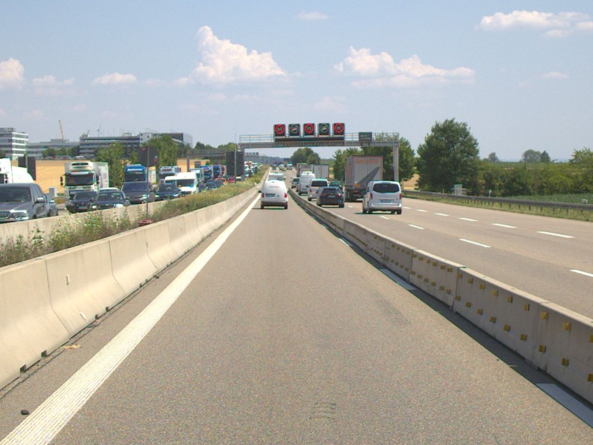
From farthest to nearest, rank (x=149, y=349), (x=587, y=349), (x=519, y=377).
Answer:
(x=149, y=349) > (x=519, y=377) > (x=587, y=349)

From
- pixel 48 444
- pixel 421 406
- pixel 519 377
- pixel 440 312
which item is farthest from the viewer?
pixel 440 312

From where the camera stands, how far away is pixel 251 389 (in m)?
12.1

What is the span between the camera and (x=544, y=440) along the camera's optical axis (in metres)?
9.78

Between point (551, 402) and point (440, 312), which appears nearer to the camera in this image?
point (551, 402)

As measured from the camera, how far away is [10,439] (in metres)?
9.63

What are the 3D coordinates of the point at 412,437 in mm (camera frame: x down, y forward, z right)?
(1328, 9940, 722)

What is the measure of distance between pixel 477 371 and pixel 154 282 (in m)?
11.1

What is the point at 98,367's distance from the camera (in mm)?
13416

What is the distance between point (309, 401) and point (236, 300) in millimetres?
10179

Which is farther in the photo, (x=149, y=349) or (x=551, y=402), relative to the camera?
(x=149, y=349)

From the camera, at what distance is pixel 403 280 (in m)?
26.2

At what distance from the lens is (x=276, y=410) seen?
11041 millimetres

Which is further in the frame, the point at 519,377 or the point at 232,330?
the point at 232,330

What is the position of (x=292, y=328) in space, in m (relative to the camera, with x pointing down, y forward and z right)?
(1.14, 17.45, -0.05)

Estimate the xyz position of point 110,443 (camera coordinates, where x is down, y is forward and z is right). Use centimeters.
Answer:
(131, 952, -111)

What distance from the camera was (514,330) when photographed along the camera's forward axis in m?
15.5

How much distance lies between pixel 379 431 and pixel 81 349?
213 inches

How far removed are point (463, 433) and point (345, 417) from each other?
3.02ft

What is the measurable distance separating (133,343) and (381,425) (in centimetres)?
548

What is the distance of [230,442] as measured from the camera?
954cm

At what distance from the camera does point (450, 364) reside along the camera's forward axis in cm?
1400

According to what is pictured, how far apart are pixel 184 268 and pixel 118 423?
18990mm
